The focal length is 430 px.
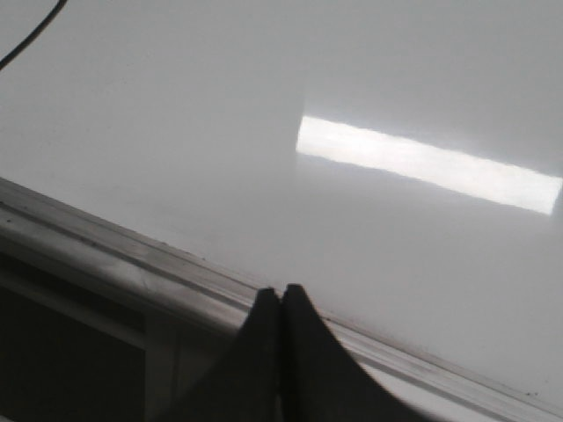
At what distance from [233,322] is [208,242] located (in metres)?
0.036

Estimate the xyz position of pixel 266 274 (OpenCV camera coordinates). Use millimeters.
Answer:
(-7, 29, 172)

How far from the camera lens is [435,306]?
170 millimetres

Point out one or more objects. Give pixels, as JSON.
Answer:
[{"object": "grey rail", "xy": [106, 255]}]

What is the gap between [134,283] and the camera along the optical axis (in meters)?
0.162

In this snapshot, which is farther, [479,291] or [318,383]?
[479,291]

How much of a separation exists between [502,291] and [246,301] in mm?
101

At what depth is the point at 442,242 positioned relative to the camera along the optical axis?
178 millimetres

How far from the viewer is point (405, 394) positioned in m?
0.139

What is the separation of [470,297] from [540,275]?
30 mm

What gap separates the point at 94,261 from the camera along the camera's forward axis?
0.545 ft

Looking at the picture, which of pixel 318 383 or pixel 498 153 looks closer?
pixel 318 383

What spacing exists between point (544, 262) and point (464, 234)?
3.2cm

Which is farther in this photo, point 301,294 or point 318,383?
point 301,294

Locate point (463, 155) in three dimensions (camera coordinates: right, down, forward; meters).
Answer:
(0.077, -0.020, 0.188)

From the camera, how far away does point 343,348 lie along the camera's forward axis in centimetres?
8.2

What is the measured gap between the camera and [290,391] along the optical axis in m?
0.084

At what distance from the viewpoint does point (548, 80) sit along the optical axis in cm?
19.5
